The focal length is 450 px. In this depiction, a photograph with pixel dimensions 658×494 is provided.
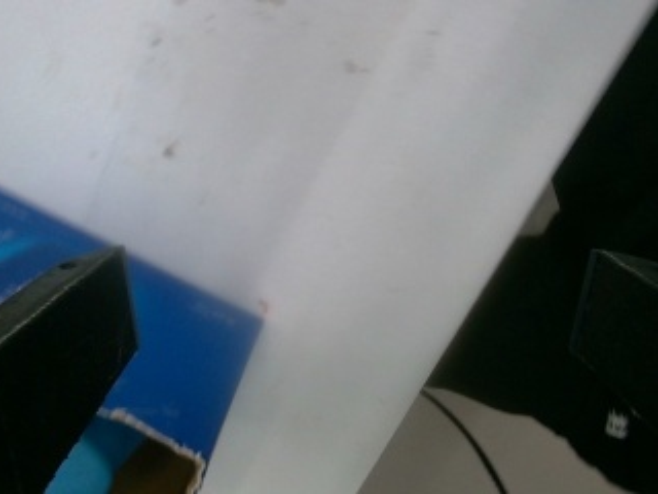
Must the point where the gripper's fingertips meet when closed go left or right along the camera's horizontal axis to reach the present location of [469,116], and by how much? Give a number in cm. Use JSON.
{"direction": "right", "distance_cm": 9.4}

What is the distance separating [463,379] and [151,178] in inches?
14.94

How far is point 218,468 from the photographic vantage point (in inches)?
15.13

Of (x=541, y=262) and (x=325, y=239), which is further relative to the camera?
(x=541, y=262)

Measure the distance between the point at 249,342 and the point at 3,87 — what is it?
10.25 inches

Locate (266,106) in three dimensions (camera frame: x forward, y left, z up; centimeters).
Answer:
(31.7, 4.5, 10.1)

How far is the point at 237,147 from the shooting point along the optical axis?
1.060 feet

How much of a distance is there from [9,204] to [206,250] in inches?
5.80

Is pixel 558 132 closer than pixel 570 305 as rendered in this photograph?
Yes

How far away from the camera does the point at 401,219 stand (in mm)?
334

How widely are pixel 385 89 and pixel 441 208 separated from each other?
9.4 centimetres

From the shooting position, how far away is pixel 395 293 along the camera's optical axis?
0.347m

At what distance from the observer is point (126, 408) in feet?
0.677

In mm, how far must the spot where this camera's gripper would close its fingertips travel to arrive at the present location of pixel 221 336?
210

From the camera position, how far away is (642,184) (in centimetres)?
43.0

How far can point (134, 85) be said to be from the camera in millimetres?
314

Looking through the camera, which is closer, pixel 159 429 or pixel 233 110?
pixel 159 429

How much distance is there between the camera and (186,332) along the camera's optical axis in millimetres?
286

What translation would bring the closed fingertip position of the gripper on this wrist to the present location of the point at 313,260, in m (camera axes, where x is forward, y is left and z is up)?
(0.228, 0.016, -0.003)

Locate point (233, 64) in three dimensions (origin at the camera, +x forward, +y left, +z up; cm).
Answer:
(31.1, 6.8, 12.8)

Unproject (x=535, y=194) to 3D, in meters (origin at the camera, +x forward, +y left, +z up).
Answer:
(0.330, -0.149, 0.038)

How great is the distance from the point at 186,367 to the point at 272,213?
130 mm

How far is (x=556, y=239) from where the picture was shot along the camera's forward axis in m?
0.454

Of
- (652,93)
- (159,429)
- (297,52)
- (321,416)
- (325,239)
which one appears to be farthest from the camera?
(652,93)

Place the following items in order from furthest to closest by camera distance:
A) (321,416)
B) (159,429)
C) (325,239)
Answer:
(321,416), (325,239), (159,429)

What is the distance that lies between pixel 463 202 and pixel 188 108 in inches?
8.33

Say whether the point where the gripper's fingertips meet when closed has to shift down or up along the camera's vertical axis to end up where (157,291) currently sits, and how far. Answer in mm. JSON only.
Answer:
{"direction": "down", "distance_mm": 24}
